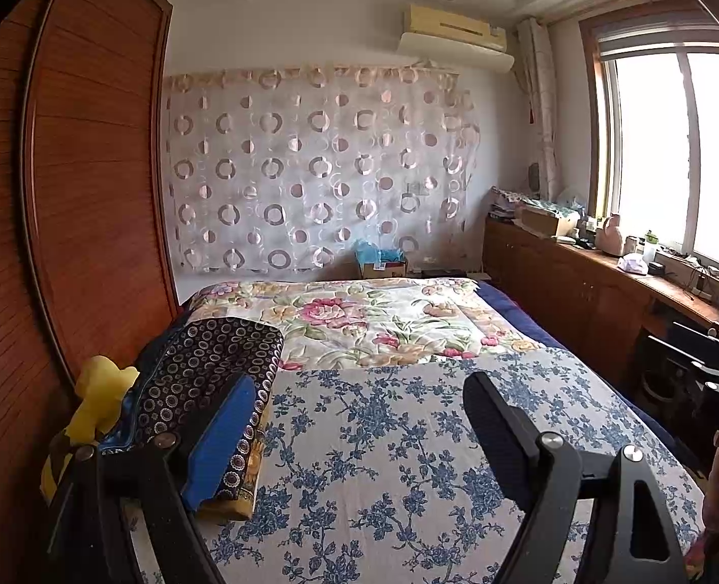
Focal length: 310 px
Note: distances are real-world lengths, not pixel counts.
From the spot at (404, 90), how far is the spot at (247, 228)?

4.6 feet

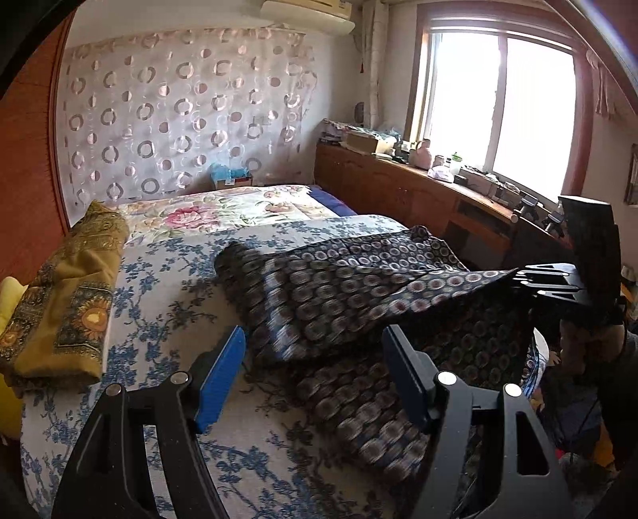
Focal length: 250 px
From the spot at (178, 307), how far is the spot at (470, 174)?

5.7 feet

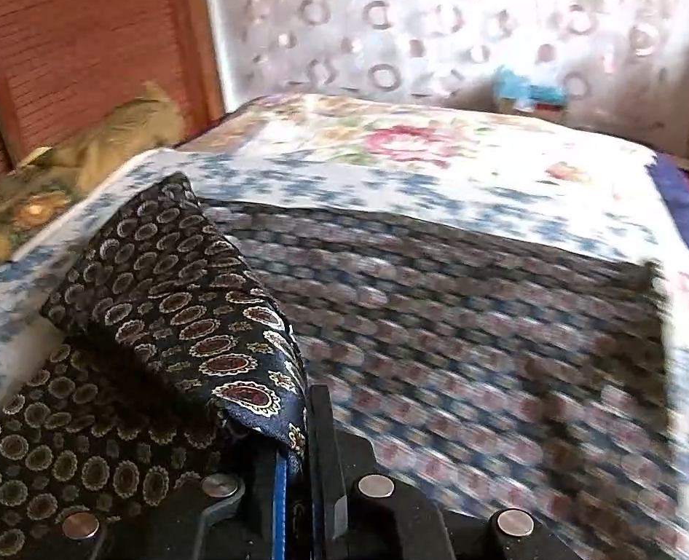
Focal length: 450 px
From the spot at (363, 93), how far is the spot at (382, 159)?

3.7 feet

